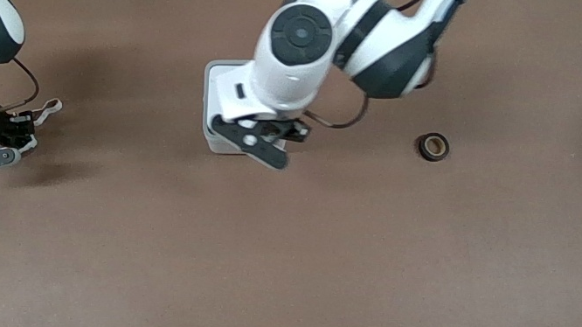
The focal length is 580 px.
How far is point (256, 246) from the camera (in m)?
1.049
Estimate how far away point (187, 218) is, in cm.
107.2
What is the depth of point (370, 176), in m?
1.088
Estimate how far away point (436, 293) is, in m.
1.012
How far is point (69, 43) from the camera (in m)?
1.208
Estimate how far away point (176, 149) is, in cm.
112.2
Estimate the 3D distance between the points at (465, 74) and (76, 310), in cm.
86.9
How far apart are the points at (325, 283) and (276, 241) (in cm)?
11.2
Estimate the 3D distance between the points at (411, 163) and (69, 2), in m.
0.780
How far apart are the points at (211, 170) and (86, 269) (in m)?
0.290
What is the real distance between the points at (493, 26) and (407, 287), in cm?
56.6
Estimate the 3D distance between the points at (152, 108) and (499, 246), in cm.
69.8
